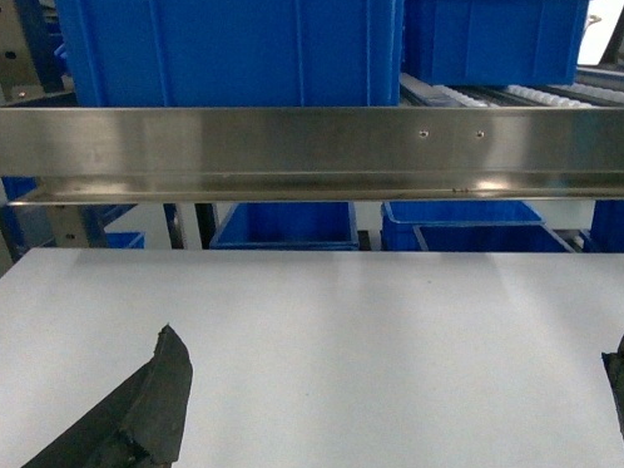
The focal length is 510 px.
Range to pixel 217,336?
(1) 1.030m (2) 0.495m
2
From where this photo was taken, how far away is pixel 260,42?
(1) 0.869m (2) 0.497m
2
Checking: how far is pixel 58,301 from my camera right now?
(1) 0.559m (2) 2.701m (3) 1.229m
1
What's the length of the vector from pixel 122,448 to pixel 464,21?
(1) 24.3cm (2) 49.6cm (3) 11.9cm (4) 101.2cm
4
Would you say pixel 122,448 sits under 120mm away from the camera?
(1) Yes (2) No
1
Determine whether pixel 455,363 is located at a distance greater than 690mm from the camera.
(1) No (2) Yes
1
